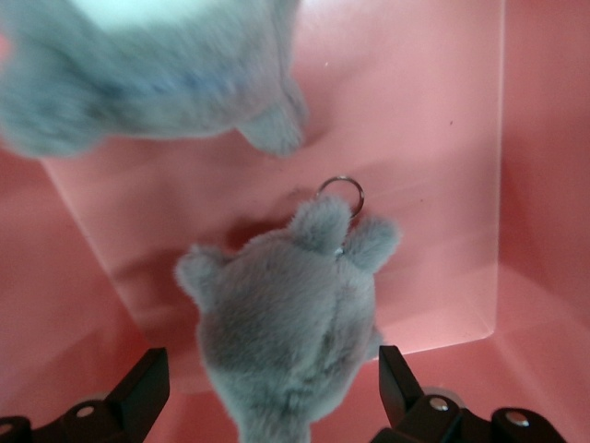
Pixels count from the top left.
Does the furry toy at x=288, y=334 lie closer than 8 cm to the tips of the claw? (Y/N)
Y.
